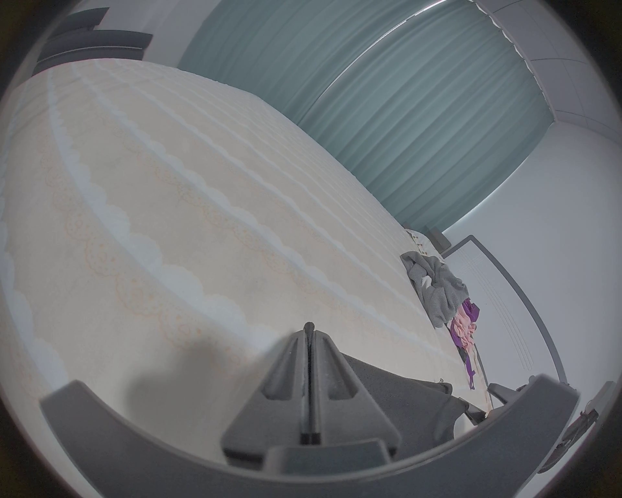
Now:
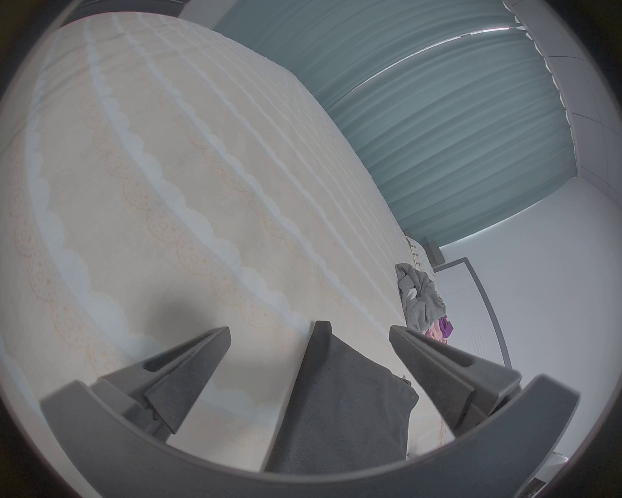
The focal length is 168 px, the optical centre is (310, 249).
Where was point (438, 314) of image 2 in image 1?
[461, 296]
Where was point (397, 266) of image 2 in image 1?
[403, 257]
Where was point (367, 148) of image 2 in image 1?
[346, 152]
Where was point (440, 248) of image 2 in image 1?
[443, 233]
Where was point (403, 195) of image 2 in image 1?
[392, 189]
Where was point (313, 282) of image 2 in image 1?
[282, 281]
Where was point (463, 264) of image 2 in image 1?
[470, 242]
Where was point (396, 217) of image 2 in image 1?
[391, 212]
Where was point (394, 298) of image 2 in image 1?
[407, 291]
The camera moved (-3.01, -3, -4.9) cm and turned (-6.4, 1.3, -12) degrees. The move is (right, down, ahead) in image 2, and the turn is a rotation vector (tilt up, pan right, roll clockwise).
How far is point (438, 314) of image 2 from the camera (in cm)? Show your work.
Same point in image 1: (461, 296)
Lens distortion: too large to triangulate
Depth: about 40.1 cm
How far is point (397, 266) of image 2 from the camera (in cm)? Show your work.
Same point in image 1: (403, 257)
Lens distortion: too large to triangulate
Depth: about 52.6 cm
